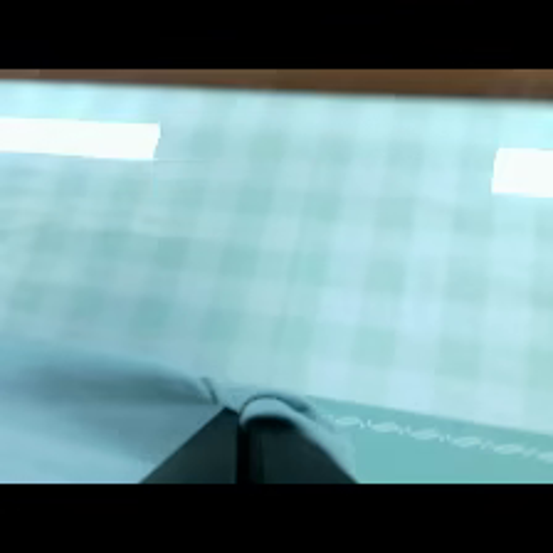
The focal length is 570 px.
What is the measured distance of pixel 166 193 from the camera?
668 mm

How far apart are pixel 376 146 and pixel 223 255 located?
21.1 cm

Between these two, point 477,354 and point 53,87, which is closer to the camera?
point 477,354

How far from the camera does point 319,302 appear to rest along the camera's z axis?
1.931ft

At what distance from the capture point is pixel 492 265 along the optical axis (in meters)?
0.565

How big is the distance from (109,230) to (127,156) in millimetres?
101

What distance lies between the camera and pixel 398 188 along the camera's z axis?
0.612 metres

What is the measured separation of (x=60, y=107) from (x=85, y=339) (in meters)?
0.325

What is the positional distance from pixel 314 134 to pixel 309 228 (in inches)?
4.78

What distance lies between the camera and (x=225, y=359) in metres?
0.585

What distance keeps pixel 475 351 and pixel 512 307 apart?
58mm

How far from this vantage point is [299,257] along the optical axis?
1.998 ft

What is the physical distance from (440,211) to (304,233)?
143 millimetres

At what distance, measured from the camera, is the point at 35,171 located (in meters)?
0.712

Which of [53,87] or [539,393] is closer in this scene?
[539,393]

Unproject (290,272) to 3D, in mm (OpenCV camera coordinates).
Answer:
(54, -37, 607)

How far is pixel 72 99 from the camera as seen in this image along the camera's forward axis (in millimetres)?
739

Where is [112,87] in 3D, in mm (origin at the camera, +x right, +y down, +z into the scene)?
(-166, -285, 735)

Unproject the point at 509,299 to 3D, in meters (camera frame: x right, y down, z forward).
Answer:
(0.262, -0.007, 0.551)

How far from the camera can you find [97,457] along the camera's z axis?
57.0cm
